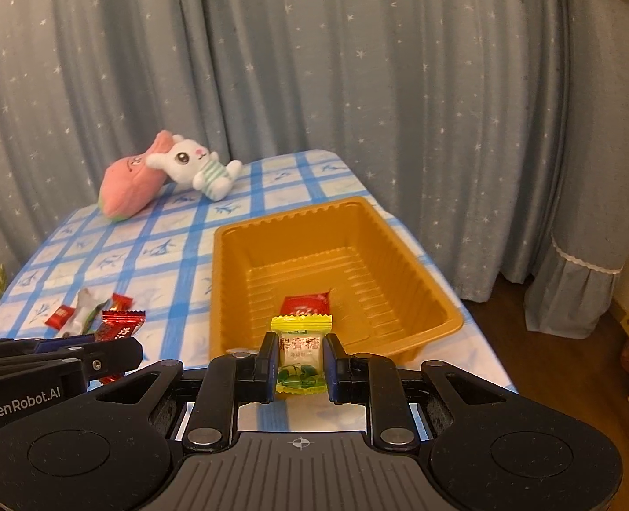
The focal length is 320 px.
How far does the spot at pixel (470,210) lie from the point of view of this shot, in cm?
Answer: 110.3 centimeters
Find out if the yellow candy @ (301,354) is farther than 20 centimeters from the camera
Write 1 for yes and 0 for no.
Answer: 0
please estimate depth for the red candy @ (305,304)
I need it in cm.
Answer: 34.1 centimeters
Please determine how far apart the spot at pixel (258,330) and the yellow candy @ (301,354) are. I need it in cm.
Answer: 23.3 centimeters
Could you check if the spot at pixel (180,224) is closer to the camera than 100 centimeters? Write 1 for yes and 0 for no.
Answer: 1
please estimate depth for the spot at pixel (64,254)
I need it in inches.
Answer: 22.6 inches
